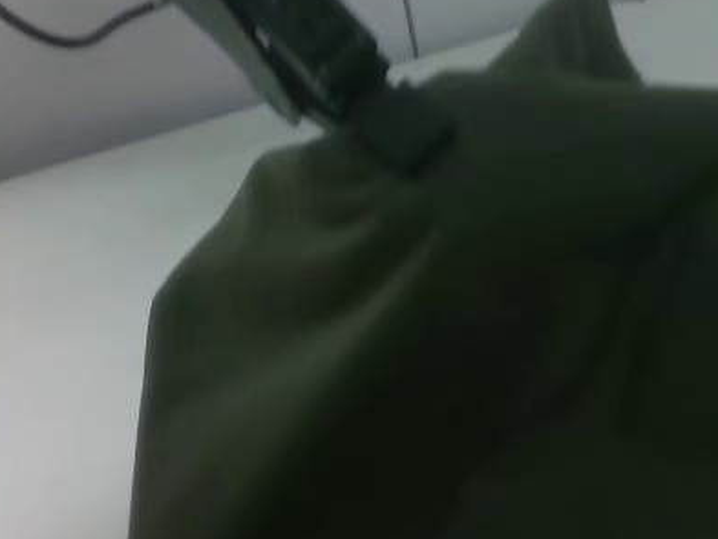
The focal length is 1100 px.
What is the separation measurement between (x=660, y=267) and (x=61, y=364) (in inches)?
10.18

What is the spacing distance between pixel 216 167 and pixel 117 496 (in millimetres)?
315

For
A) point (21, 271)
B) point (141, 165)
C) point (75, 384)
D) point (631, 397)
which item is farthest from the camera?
point (141, 165)

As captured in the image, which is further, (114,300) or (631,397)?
(114,300)

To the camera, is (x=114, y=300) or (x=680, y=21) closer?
(x=114, y=300)

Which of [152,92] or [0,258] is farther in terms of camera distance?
[152,92]

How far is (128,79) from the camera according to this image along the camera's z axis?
2.491 ft

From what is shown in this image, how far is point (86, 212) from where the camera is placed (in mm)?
643

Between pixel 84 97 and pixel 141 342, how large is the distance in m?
0.318

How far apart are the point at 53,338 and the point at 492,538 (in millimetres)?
259

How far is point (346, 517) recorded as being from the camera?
12.95 inches

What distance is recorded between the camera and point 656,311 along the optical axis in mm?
366

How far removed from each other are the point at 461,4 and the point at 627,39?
5.44 inches

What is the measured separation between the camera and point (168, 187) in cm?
65.5

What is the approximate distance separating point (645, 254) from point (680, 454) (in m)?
0.072

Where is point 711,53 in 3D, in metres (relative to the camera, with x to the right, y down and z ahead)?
(0.214, -0.131, 0.664)

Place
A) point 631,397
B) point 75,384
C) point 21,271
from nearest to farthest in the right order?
1. point 631,397
2. point 75,384
3. point 21,271

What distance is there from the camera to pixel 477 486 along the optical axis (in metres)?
0.341

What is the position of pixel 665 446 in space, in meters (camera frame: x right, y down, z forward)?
(0.095, 0.055, 0.338)

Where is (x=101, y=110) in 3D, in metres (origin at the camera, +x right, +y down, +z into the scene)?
(-0.173, -0.107, 0.760)

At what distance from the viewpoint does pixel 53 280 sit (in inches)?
22.27

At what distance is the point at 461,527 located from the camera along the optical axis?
0.328 metres

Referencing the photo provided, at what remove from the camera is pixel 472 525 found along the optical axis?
328mm
